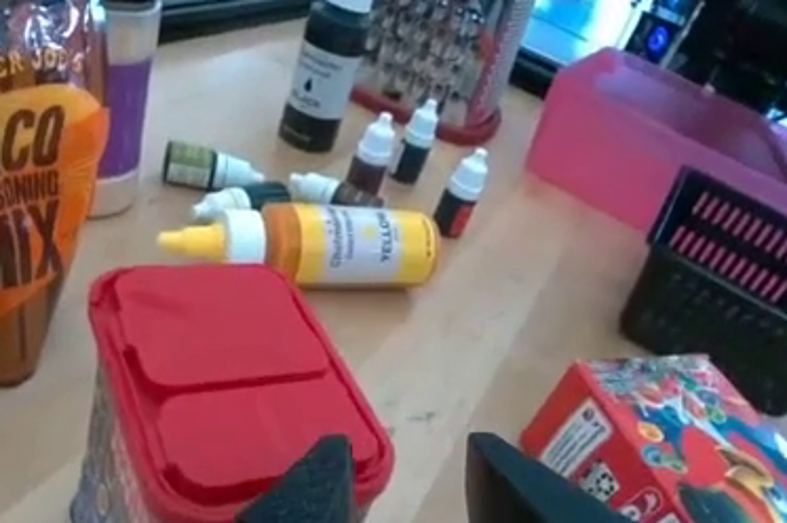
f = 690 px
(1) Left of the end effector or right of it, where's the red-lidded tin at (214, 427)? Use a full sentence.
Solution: For alignment with the red-lidded tin at (214, 427), the direction of travel is left.
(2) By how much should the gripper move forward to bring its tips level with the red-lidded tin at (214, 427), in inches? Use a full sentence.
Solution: Ignoring sideways offset, the red-lidded tin at (214, 427) is ahead of the fingertips along the gripper's pointing direction by 0.3in.
